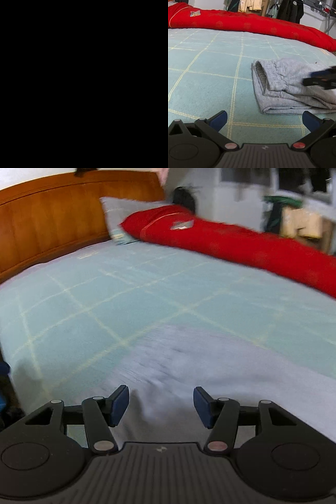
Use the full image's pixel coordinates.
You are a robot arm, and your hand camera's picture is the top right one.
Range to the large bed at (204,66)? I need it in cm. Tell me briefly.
Depth: 34.0cm.

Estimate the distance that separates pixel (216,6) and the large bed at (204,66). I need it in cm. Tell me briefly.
roughly 239.8cm

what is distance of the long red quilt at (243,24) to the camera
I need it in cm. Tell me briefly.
74.3cm.

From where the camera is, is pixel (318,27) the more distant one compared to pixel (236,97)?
Yes.

